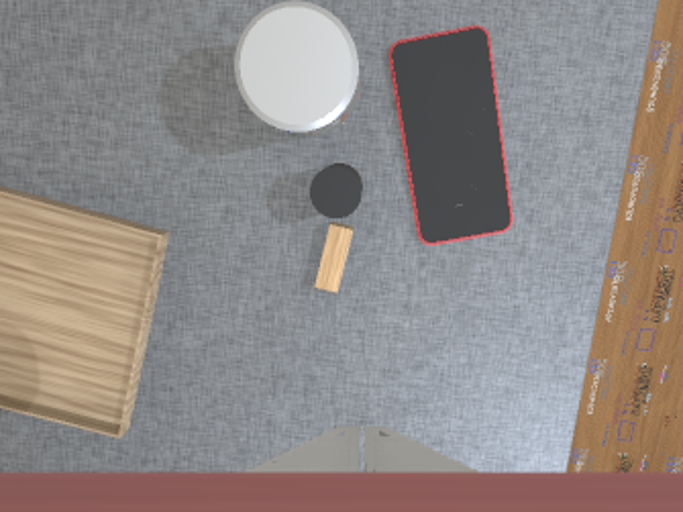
[request] Of the phone and the can at [298, 68], which is nearer to your fingertips?
[reply] The answer is the can.
[request] Which way must you shift to be aligned with the block: left or right?
[reply] The answer is left.
[request] sideways + vertical offset from gripper axis to the cylinder at [337, 190]
[reply] 0.7 inches left and 0.8 inches up to line up with the cylinder at [337, 190].
[request] How deep is the block relative to the fingertips, in the gripper's pointing direction?
[reply] Approximately 12.7 inches.
[request] Forward distance along the gripper's axis, fingertips to the cylinder at [337, 190]?
[reply] 11.2 inches ahead.
[request] Determine the displacement, expressed in the gripper frame, that brings the fingertips to the point at [545, 76].
[reply] You'd move 5.6 inches right, 4.0 inches up and 13.5 inches forward.
